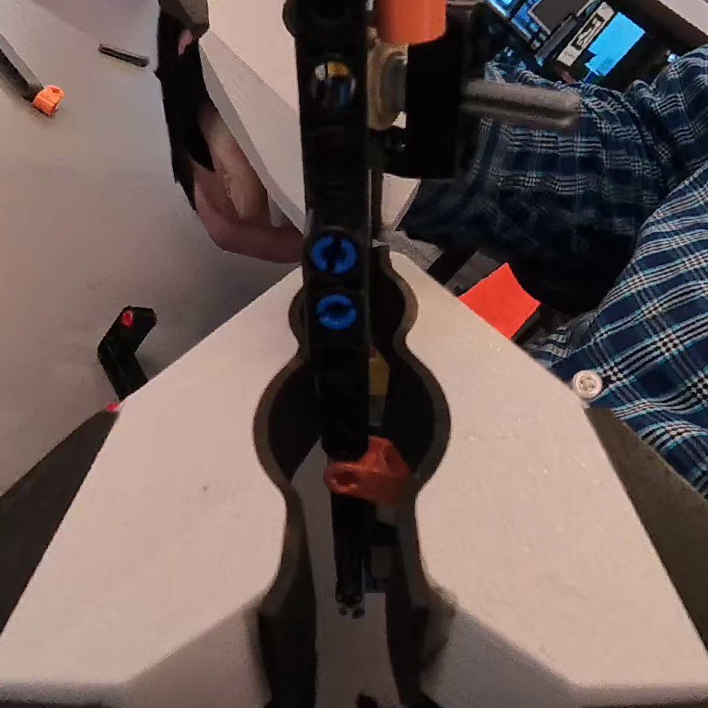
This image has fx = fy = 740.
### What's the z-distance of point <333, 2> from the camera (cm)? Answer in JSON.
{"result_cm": 8.5}

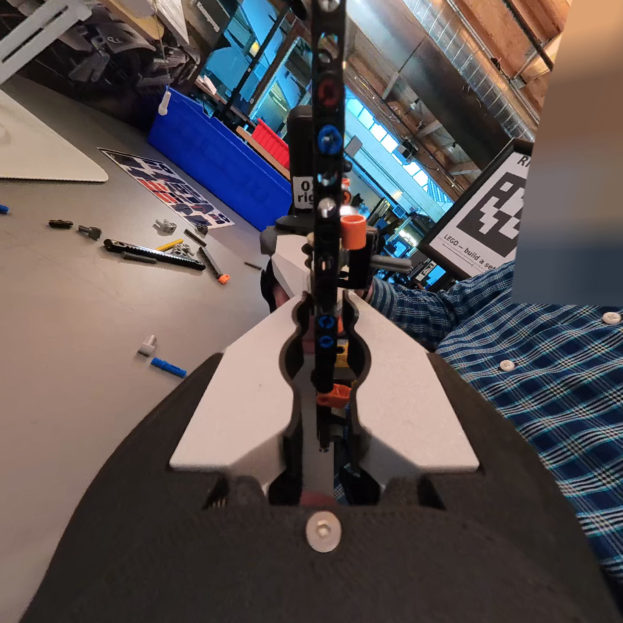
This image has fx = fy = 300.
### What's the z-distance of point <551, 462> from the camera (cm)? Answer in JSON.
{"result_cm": 17.8}

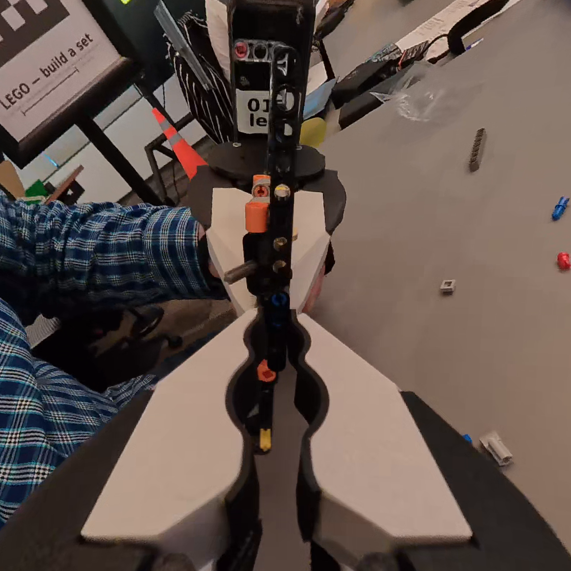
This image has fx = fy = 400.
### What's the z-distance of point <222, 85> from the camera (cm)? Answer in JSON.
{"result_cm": 208.6}

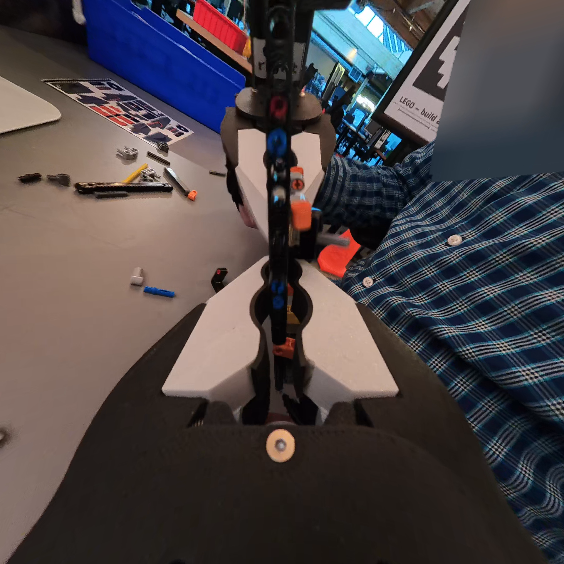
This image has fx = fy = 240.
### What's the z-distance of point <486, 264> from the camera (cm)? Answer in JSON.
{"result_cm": 18.8}

